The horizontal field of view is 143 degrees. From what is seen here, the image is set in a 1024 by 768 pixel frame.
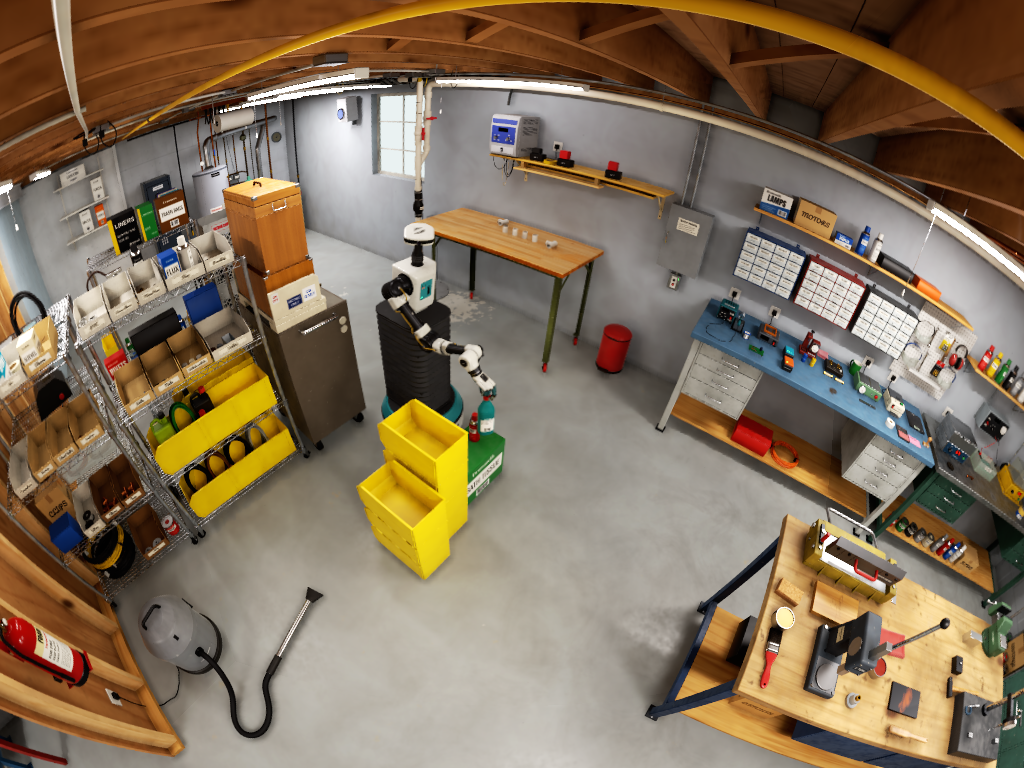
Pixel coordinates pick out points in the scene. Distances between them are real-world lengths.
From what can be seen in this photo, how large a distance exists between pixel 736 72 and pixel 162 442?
2854 millimetres

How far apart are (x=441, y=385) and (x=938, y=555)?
4.220m

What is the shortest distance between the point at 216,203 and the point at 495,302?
13.204 feet

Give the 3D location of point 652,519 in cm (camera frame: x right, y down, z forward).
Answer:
(88.4, 85.2, 238.3)

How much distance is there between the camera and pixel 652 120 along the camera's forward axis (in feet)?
7.913

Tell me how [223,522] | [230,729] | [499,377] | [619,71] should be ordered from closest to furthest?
[230,729], [619,71], [223,522], [499,377]

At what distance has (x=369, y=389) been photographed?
3.081 metres

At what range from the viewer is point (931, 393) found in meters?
1.927

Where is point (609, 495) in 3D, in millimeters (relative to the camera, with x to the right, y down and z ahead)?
(624, 714, 2513)

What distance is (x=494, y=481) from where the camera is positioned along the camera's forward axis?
253.6 centimetres

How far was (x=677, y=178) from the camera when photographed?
100.40 inches

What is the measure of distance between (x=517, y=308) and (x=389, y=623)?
3.146 meters

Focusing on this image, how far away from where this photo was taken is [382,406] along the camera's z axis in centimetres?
268.2

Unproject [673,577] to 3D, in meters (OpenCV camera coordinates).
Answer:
(0.937, 1.122, 2.072)

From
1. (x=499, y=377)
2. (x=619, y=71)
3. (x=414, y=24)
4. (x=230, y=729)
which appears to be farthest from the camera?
(x=499, y=377)

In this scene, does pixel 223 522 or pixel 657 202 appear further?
pixel 657 202

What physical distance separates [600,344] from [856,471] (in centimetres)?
231.7

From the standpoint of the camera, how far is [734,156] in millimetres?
2215

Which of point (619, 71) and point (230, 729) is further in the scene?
point (619, 71)

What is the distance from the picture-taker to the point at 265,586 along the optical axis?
1.787 m

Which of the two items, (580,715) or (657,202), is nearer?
(580,715)

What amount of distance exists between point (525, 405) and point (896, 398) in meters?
2.809

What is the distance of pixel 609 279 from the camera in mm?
3337
